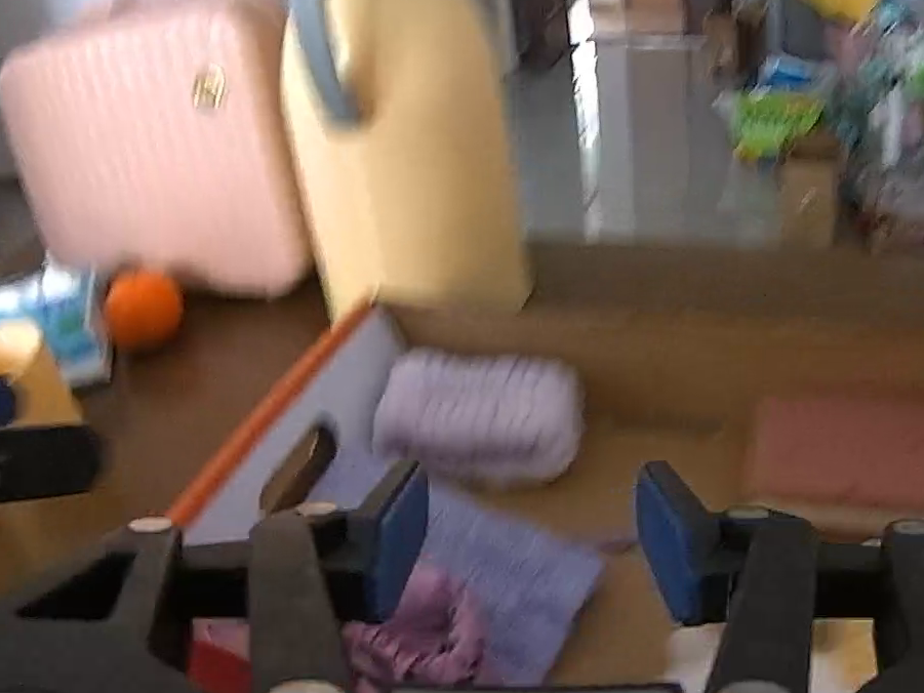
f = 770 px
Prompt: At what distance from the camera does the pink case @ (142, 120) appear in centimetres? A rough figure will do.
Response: 51 cm.

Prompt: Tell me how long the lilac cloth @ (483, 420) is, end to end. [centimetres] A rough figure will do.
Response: 10 cm.

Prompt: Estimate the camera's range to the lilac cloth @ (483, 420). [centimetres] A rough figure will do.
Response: 36 cm.

